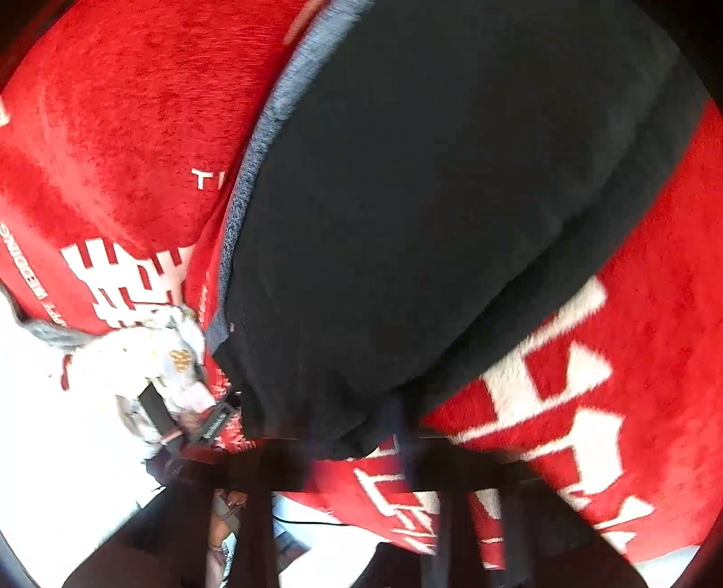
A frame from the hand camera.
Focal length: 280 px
Which lies at the greater depth: the point at 405,257 or the point at 565,299?
The point at 405,257
depth of the point at 466,292
I need it in millimetres.
87 mm
How distant is the point at 466,292 from the point at 405,257? I need it in millimetres.
26 mm
what depth is the point at 477,176 at
I need it in millimetres.
73 mm
If you measured straight from the point at 477,176 to the point at 469,226 with a ruler, what would you get? I need it in millimetres.
17 mm
Find the depth of the point at 489,237. I need it in millimetres.
77 mm
Say the depth of the point at 494,330. I need it in millimetres.
84 mm
